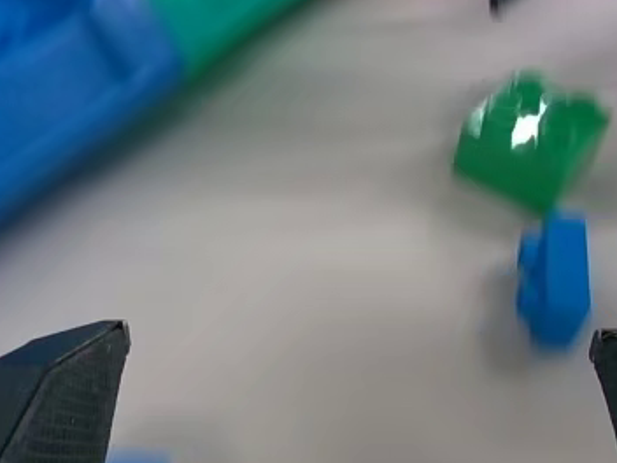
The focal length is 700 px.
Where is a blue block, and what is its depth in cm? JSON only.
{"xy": [553, 293], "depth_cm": 16.0}
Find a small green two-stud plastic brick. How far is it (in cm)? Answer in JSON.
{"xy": [530, 137], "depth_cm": 19.2}
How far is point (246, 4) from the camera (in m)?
0.207
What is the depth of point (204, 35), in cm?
19.4
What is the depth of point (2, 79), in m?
0.156
